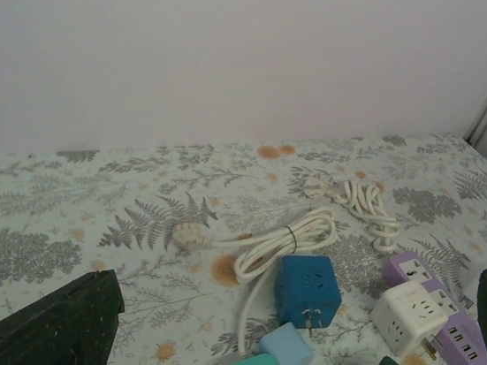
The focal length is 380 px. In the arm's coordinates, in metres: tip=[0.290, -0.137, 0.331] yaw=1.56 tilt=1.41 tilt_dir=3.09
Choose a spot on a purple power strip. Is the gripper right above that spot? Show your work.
Purple power strip: pixel (457, 342)
Spot straight below the gripper: below the image
Error right in the image ≈ 0.258 m
Error up in the image ≈ 0.178 m
Image right, in the arm's axes = (cos(yaw), sin(yaw)) = (cos(1.56), sin(1.56)) = (0.011, 1.000)
Image up, in the arm's axes = (-sin(yaw), cos(yaw)) = (-1.000, 0.011)
Move = error right × image right + error up × image up = 0.258 × (0.011, 1.000) + 0.178 × (-1.000, 0.011) = (-0.175, 0.260) m
Goal = tip + move = (0.290, -0.137) + (-0.175, 0.260) = (0.115, 0.123) m
Distance to move = √((-0.175)² + 0.260²) = 0.313 m
Lined up (within 0.02 m)? 0.313 ≥ 0.02, so no
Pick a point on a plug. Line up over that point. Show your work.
Plug: pixel (407, 316)
Spot straight below the gripper: below the image
Error right in the image ≈ 0.188 m
Error up in the image ≈ 0.183 m
Image right, in the arm's axes = (cos(yaw), sin(yaw)) = (cos(1.56), sin(1.56)) = (0.011, 1.000)
Image up, in the arm's axes = (-sin(yaw), cos(yaw)) = (-1.000, 0.011)
Move = error right × image right + error up × image up = 0.188 × (0.011, 1.000) + 0.183 × (-1.000, 0.011) = (-0.181, 0.190) m
Goal = tip + move = (0.290, -0.137) + (-0.181, 0.190) = (0.109, 0.053) m
Distance to move = √((-0.181)² + 0.190²) = 0.262 m
Lined up before the move (within 0.02 m)? 0.262 ≥ 0.02, so no
